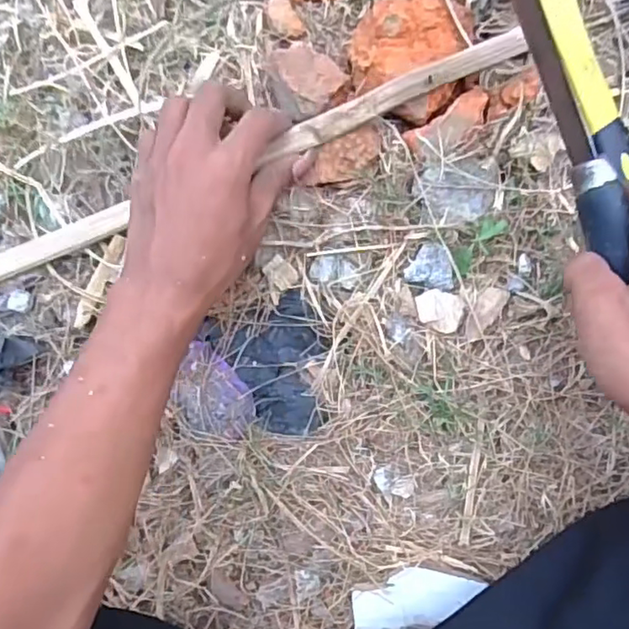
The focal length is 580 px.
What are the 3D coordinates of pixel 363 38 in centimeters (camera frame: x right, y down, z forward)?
(3.2, -17.5, 40.1)

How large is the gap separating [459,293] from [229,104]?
0.605 feet

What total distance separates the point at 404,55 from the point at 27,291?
0.30 metres

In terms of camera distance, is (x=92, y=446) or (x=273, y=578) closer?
(x=92, y=446)

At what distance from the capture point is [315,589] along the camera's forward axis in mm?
409

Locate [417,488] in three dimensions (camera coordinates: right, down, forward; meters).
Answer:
(0.073, 0.123, 0.393)

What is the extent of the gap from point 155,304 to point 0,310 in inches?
6.87

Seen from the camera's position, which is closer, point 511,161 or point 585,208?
point 585,208

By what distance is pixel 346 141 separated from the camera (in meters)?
0.39

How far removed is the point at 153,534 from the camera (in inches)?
17.13

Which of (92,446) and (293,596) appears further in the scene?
(293,596)

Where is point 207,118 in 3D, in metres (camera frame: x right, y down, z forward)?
(-0.061, -0.109, 0.350)

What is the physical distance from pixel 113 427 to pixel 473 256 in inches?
9.53

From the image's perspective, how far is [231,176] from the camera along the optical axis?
336mm

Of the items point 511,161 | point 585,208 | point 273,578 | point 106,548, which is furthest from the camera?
point 273,578

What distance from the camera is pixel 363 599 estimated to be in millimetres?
378

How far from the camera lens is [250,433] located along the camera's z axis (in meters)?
0.41

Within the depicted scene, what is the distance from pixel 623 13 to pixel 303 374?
304 mm

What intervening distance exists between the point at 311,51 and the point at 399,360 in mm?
208

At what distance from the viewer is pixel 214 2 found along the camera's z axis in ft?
1.38

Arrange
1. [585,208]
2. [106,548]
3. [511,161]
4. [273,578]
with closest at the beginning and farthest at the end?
[106,548], [585,208], [511,161], [273,578]

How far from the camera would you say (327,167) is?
397 mm

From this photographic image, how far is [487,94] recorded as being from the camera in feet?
1.26
